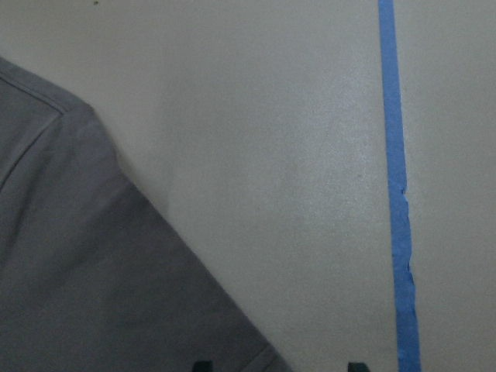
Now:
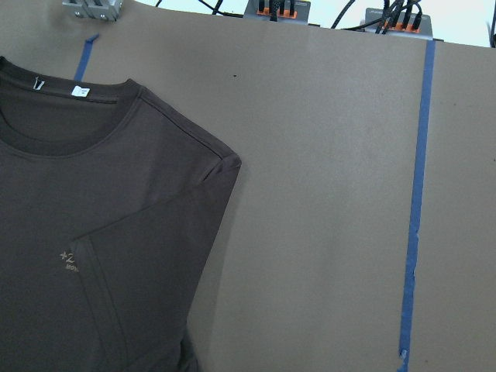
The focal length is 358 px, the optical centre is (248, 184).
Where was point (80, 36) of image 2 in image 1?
out of view
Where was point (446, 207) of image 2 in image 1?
[449, 145]
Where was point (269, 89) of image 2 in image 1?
[146, 14]
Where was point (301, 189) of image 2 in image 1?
[195, 147]
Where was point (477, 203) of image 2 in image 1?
out of view
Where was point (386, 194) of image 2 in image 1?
[340, 137]
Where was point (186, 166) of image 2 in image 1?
[8, 135]
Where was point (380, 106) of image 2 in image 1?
[316, 14]
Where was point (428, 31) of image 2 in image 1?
out of view
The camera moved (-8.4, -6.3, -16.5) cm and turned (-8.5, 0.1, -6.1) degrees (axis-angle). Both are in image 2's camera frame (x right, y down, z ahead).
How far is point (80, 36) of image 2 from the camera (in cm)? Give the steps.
Same point in image 1: out of view, so can't triangulate
Depth ≈ 44.1 cm
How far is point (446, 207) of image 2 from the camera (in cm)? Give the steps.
Same point in image 1: (449, 145)
Lens distortion: small
Corrected for the turn = (449, 145) rotated by (8.5, -0.1, 6.1) degrees = (459, 113)
Disparity in y = 113 − 207 = -94 px
Pixels from centre = 113 − 184 = -71 px
Depth = (focal length × move down − pixels from centre × move ahead) / disparity = (358 × (-6.3) − (-71) × (-16.5)) / (-94) = (-2255.4 − 1171.5) / (-94) = -3426.9 / (-94) = 36.5 cm
